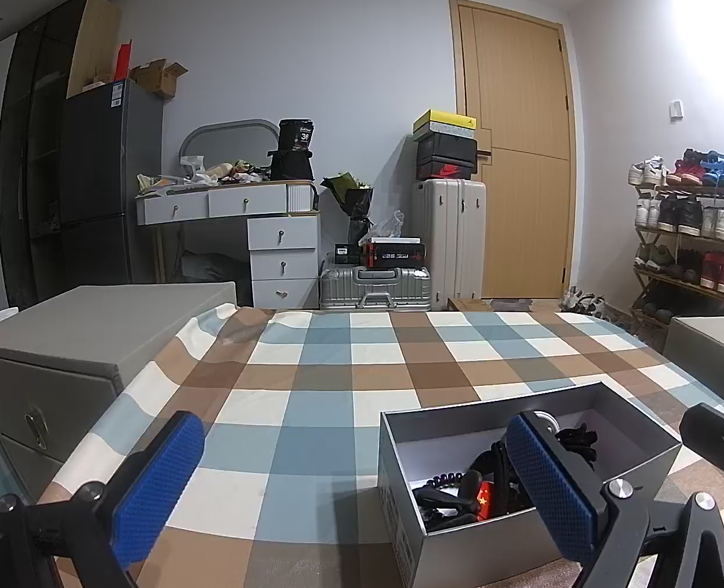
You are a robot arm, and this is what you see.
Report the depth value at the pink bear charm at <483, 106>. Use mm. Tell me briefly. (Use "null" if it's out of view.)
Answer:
null
What is the distance between the camera and the spot at pixel <238, 62> (mm)? Tell me briefly.
Answer:
That's 1803 millimetres.
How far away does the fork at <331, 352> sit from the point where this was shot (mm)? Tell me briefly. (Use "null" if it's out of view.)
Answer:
null
Point to the checked cloth, then give the depth in mm. (Use "null" if it's out of view.)
Answer:
<353, 358>, 428 millimetres
Work out how far the spot at pixel <82, 325> is from the camera's viewpoint. Use mm. Tell me briefly.
Answer:
About 388 millimetres from the camera.
